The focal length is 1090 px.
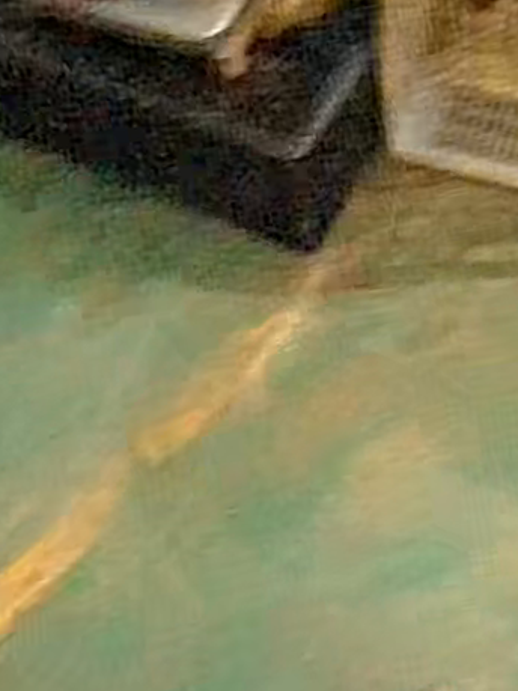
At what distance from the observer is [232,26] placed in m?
1.520

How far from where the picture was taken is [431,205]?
166.4 centimetres

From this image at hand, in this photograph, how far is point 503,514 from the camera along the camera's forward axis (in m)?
1.448

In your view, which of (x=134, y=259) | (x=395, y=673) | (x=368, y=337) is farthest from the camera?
(x=134, y=259)

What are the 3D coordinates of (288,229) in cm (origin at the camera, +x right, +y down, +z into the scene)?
(4.6, -18.1, 168.0)

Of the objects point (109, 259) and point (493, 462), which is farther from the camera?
point (109, 259)

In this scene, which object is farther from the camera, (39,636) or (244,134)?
(244,134)

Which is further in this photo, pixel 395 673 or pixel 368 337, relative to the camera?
pixel 368 337

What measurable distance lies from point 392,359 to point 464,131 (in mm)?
460

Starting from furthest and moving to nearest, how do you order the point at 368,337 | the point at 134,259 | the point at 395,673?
the point at 134,259
the point at 368,337
the point at 395,673

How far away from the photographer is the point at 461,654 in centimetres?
135.8

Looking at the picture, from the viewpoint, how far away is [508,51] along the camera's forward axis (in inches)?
65.32

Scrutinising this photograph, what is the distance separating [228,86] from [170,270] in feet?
1.001

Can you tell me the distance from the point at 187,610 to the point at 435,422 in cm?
41.3

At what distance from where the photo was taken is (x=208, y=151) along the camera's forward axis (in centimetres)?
168.3

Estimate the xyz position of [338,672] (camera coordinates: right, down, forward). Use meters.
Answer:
(0.099, 0.398, 1.375)

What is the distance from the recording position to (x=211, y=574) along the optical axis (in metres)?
1.455

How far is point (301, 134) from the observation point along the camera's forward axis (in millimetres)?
1629

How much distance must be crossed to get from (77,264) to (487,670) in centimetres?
88.5

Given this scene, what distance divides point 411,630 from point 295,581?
0.159 meters

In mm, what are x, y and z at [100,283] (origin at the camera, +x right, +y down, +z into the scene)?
(-250, -100, 1747)

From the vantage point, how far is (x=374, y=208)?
1.671m

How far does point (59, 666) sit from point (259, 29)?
90.0cm
